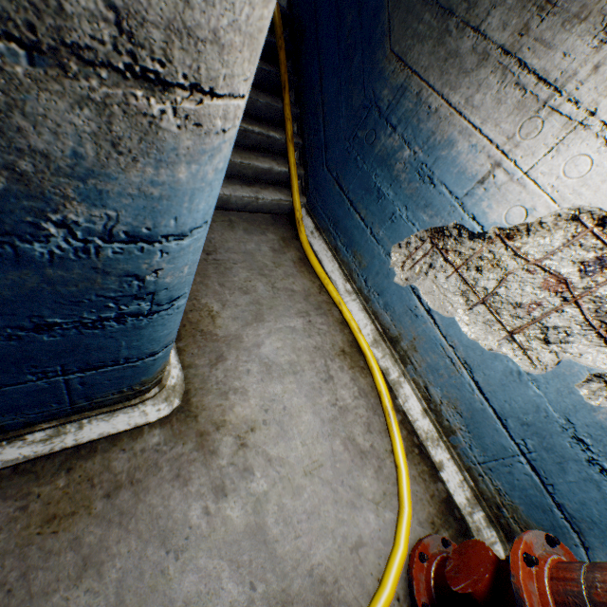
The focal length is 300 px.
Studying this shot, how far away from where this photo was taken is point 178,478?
1.52 meters

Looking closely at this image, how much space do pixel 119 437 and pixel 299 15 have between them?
394 centimetres

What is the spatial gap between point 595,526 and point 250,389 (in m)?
2.01

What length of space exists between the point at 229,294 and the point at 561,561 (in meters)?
2.28

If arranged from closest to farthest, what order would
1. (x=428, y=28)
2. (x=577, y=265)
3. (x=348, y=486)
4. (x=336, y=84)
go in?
(x=577, y=265), (x=348, y=486), (x=428, y=28), (x=336, y=84)

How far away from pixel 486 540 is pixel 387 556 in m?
0.77

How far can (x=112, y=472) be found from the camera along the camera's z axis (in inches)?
55.9

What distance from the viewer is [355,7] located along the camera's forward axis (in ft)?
8.11

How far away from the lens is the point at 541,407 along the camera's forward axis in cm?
174

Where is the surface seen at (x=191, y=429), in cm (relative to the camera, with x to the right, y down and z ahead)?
(-62, 69, 167)

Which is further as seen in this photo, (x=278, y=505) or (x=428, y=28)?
(x=428, y=28)

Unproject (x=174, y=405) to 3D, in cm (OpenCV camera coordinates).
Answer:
(-71, 56, 166)

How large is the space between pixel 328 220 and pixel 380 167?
0.72 m

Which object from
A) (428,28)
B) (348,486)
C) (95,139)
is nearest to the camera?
(95,139)

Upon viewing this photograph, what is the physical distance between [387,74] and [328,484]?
291cm

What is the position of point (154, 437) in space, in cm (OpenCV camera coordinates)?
(-77, 70, 157)

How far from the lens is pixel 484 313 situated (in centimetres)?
193

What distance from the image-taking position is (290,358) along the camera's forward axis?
224cm

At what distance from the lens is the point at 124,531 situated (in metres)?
1.33

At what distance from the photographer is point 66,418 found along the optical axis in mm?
1324

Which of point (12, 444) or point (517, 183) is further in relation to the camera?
point (517, 183)

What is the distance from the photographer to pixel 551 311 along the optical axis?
165 cm
